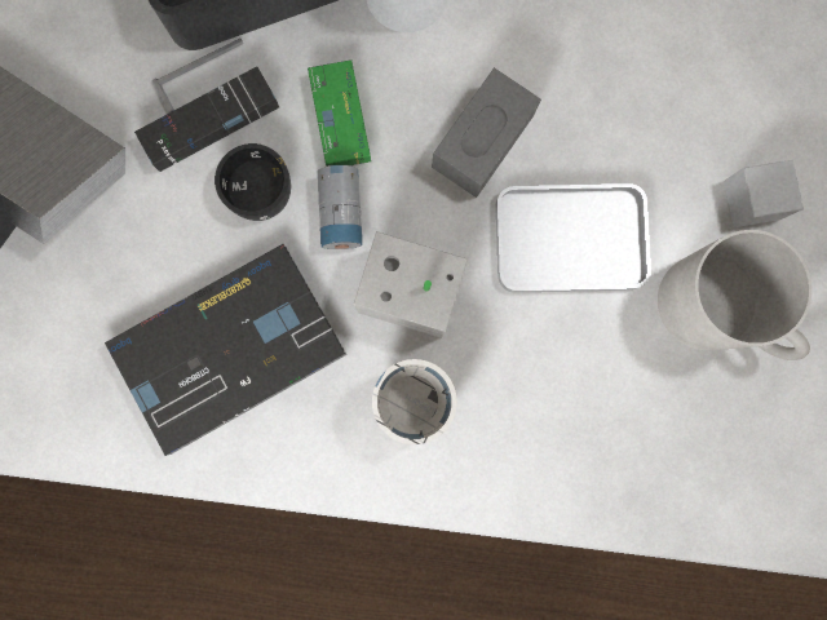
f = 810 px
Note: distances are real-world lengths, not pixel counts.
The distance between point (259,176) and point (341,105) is 88 mm.
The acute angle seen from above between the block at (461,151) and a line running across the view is 55 degrees.
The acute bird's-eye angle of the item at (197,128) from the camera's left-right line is 30 degrees.
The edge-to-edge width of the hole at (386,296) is 8 mm.
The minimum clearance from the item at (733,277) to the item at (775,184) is 26 mm.
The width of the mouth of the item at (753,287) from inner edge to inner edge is 78 mm.
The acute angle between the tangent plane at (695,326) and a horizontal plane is 89 degrees.
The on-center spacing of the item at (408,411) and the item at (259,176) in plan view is 213 mm.
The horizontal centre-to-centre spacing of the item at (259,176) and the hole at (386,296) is 143 mm.
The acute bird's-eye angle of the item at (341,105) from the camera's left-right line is 79 degrees.
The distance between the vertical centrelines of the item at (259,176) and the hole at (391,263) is 132 mm.
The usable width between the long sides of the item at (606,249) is 79 mm.
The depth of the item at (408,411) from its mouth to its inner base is 65 mm.
